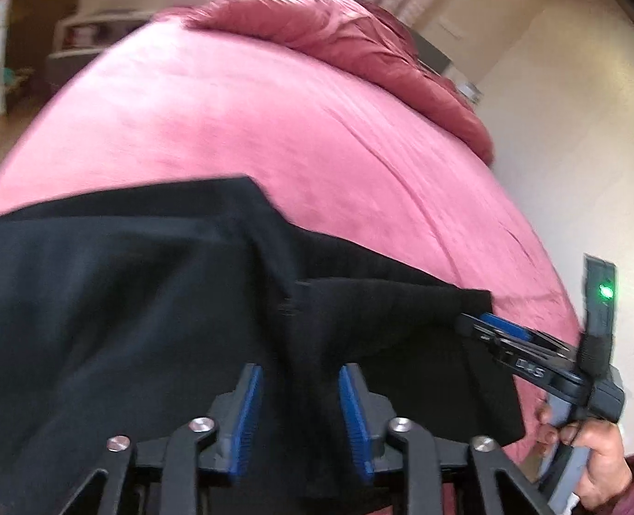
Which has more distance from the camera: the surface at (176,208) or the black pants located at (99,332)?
surface at (176,208)
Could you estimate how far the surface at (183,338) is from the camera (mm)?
145
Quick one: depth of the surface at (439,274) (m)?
0.326
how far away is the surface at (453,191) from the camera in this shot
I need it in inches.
22.5
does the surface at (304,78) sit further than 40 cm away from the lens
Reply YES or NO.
YES.
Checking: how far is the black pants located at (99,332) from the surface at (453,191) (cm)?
64.8
